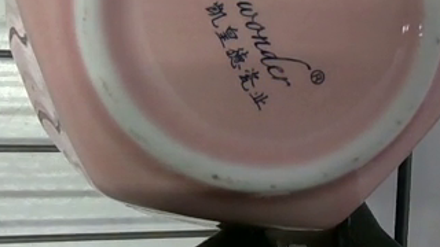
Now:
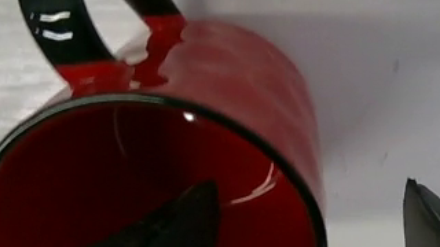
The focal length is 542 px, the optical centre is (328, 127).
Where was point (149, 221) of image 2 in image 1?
on the gripper
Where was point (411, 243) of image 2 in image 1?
on the gripper
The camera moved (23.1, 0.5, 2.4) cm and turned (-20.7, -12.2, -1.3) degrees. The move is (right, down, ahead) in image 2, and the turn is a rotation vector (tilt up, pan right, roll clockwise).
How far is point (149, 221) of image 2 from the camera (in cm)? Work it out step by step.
In image 1: it moves with the camera, so can't triangulate
Depth by eye ≈ 11.0 cm
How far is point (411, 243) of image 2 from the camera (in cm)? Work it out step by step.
In image 1: it moves with the camera, so can't triangulate
Depth by eye ≈ 13.5 cm
